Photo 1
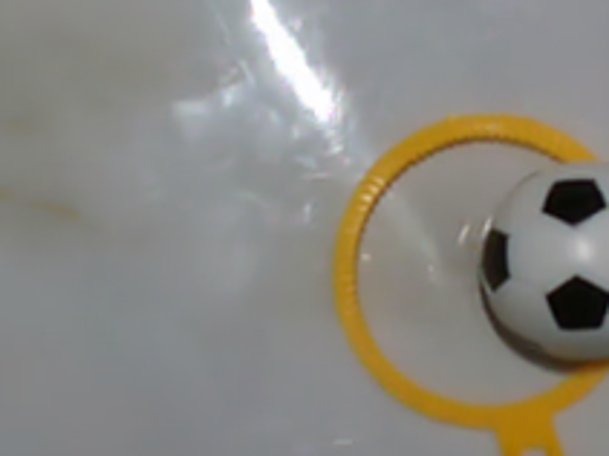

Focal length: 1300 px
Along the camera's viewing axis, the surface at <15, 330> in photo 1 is 256 millimetres out.
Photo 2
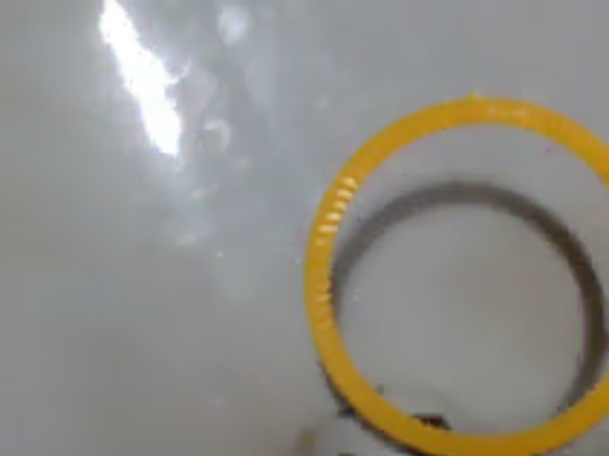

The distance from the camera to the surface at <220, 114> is 275 millimetres.
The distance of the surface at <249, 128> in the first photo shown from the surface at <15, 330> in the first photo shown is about 61 millimetres.
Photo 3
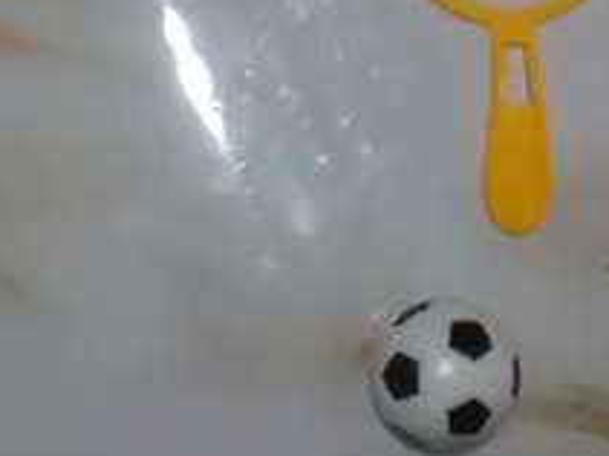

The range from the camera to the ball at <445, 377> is 294 millimetres.
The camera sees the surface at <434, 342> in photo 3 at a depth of 296 millimetres.
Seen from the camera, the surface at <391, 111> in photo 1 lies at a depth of 257 millimetres.
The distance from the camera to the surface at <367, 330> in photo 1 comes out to 254 millimetres.
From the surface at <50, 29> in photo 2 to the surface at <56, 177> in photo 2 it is 31 millimetres.
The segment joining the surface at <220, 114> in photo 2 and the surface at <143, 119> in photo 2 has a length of 16 millimetres.
